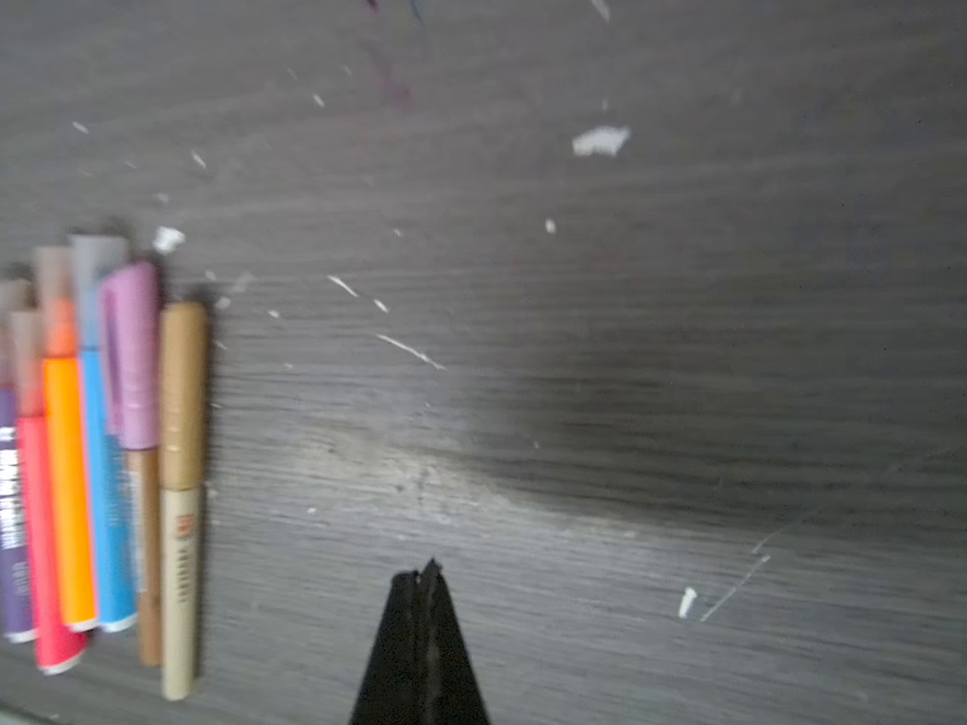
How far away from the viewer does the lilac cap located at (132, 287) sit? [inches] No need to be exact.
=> roughly 6 inches
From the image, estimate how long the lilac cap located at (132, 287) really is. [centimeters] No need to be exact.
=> roughly 6 centimeters
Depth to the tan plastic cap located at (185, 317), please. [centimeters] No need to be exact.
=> roughly 15 centimeters
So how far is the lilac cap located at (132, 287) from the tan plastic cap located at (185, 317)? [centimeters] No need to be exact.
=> roughly 2 centimeters
